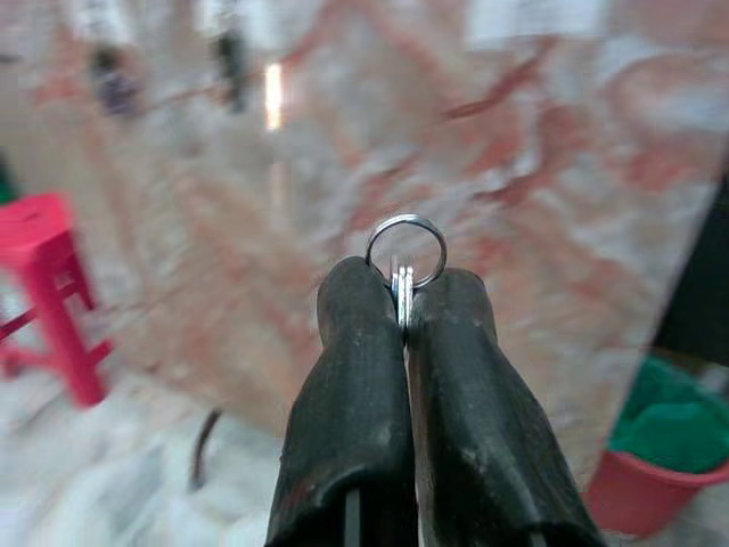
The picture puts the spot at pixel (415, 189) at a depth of 455 mm.
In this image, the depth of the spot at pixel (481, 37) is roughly 364 mm.
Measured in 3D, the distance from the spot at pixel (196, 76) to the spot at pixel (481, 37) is 317 mm.
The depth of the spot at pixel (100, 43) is 547 mm.
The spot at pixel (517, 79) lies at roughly 367 mm from the camera.
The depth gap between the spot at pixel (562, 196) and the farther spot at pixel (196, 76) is 111 mm.
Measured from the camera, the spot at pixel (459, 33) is 370 mm away.
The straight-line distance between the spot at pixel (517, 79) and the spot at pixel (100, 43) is 492 mm.
